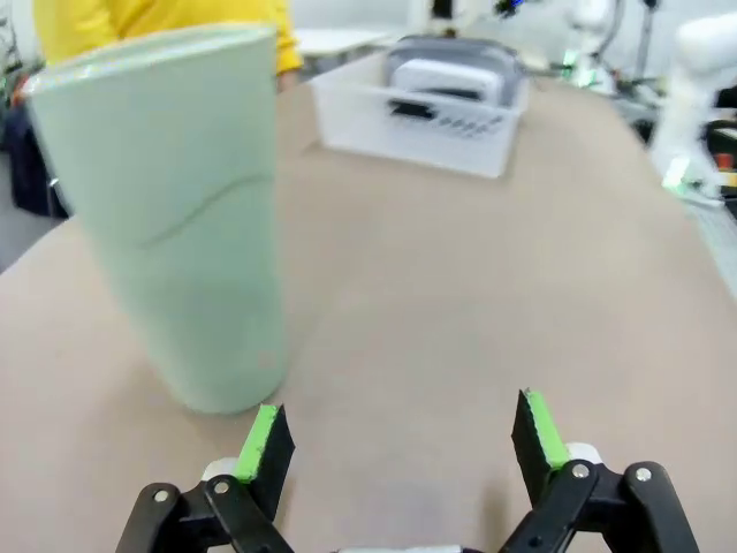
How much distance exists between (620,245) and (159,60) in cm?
35.7

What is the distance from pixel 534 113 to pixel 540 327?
50.7 cm

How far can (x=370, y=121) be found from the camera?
397 millimetres

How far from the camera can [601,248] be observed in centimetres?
31.3

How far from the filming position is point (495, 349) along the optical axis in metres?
0.23

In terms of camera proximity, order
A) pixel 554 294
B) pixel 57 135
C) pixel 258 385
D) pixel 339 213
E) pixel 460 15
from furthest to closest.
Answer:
pixel 460 15
pixel 339 213
pixel 554 294
pixel 258 385
pixel 57 135

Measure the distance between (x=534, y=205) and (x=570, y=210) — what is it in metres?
0.04

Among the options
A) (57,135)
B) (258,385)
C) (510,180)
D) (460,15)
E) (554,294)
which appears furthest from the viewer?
(460,15)

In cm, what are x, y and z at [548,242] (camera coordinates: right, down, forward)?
(13.8, -4.4, 31.3)

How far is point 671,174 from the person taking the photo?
0.73 m

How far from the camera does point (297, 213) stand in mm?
328

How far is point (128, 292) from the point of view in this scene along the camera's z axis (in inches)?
5.01

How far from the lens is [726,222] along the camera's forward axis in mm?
673

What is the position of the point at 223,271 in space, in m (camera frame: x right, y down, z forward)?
(-0.052, -0.009, 0.134)

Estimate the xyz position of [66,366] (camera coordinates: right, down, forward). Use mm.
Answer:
(-187, 42, 200)

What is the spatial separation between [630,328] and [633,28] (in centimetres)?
345.4

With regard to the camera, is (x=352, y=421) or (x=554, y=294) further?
(x=554, y=294)

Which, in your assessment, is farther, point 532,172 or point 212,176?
point 532,172

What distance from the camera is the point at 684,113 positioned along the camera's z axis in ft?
2.13

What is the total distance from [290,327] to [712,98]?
3.036 ft

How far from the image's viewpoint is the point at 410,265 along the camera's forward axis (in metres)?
0.28

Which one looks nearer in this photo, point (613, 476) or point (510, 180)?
point (613, 476)

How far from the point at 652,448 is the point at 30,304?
0.42 metres
